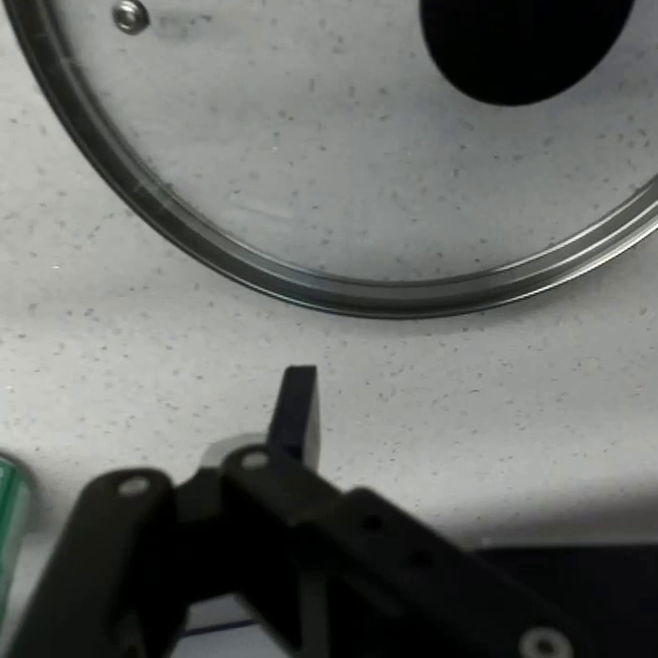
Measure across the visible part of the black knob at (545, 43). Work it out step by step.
Physical size ≈ 5.1 cm
Opposite edges: (426, 43), (613, 43)
Size in pixels = 613 - 426 = 187 px
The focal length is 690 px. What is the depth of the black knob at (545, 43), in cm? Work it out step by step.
Depth = focal length * physical size / size in pixels = 690 * 5.1 / 187 = 18.8 cm
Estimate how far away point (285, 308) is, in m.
0.29
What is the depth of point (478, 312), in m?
0.32
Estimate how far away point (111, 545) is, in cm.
9.2
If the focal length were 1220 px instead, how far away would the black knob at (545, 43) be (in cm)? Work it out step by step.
Depth = focal length * physical size / size in pixels = 1220 * 5.1 / 187 = 33.3 cm
